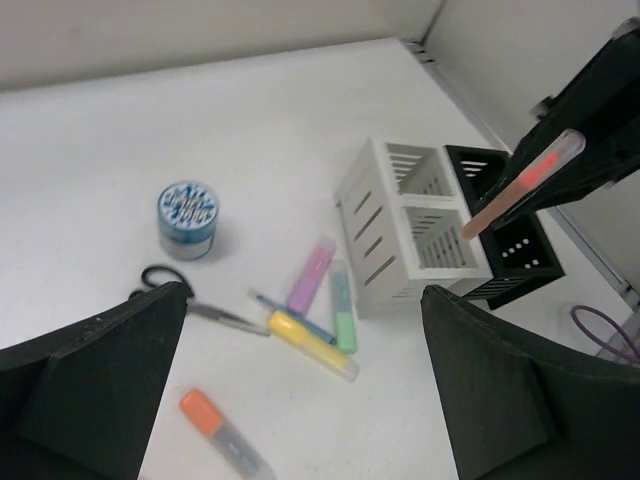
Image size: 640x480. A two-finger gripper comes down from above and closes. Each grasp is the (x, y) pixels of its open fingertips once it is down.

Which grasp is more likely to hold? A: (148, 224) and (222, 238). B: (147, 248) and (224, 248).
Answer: A

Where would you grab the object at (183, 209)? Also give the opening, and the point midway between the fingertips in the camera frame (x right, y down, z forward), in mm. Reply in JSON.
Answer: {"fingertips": [[148, 218], [225, 222]], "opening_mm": 84, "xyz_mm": [-145, -29, 443]}

